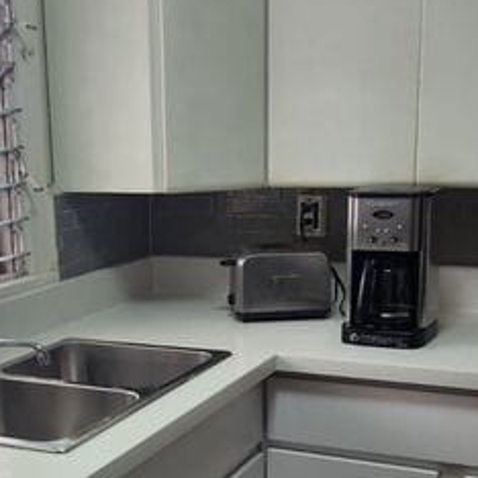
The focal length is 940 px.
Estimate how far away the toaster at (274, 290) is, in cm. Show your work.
Edges: (228, 288), (335, 283)
Actual span: about 26.6 cm
Span in the image = sqrt((335 - 228)^2 + (288 - 283)^2) = 107 px
Depth = focal length * actual span / span in the image = 940 * 26.6 / 107 = 233.7 cm
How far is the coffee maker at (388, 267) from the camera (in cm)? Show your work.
Edges: (389, 188), (388, 348)
Actual span: about 34.8 cm
Span in the image = sqrt((389 - 388)^2 + (348 - 188)^2) = 160 px
Depth = focal length * actual span / span in the image = 940 * 34.8 / 160 = 204.4 cm
